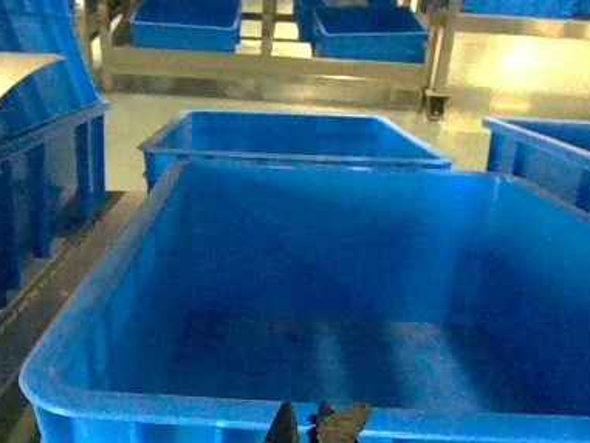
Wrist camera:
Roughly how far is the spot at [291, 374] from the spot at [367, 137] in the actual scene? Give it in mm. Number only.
546
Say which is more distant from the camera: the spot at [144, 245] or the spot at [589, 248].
spot at [589, 248]
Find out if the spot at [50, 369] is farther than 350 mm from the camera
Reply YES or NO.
NO.
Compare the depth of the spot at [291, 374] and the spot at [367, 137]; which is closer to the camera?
spot at [291, 374]
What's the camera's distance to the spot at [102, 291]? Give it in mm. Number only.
275
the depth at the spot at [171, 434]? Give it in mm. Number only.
187
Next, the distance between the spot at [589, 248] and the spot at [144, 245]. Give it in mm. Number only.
304
